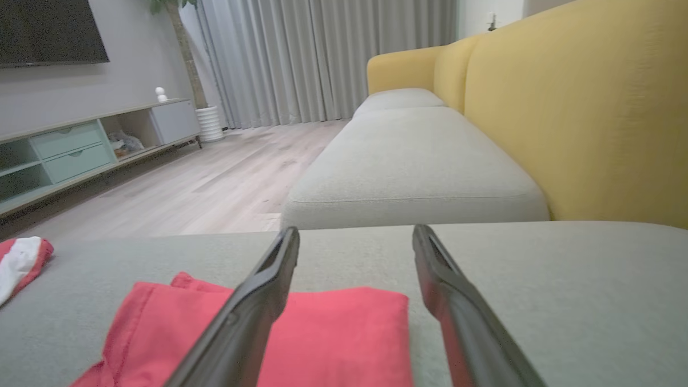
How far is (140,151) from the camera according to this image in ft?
7.682

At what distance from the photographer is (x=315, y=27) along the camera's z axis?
331.1cm

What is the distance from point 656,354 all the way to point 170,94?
3.573 metres

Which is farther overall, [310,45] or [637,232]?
[310,45]

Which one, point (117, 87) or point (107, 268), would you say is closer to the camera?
point (107, 268)

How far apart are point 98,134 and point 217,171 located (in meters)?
0.784

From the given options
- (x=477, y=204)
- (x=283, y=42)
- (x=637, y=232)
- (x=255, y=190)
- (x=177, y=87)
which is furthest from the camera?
(x=283, y=42)

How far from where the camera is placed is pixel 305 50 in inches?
134.99

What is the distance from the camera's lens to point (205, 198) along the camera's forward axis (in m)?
1.632

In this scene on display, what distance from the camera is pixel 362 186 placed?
1.977 feet

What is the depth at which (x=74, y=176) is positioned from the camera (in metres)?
1.774

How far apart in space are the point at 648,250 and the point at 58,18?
3.078 metres

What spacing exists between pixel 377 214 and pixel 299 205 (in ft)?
0.560

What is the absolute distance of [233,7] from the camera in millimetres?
3367

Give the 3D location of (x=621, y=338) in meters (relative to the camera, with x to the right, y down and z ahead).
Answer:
(0.205, 0.106, 0.187)

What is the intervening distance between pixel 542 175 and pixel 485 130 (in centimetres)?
48.8

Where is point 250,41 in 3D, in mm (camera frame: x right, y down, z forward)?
(-1108, -1808, 3484)

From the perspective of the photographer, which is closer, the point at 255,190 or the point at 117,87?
the point at 255,190

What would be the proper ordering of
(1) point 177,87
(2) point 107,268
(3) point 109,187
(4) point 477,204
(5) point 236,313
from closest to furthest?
(5) point 236,313
(2) point 107,268
(4) point 477,204
(3) point 109,187
(1) point 177,87

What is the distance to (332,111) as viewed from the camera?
365.0cm

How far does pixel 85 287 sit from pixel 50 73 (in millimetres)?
2536

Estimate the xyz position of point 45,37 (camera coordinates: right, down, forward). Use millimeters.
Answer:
(-1961, -1030, 1844)

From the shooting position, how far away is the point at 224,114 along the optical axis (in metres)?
3.882
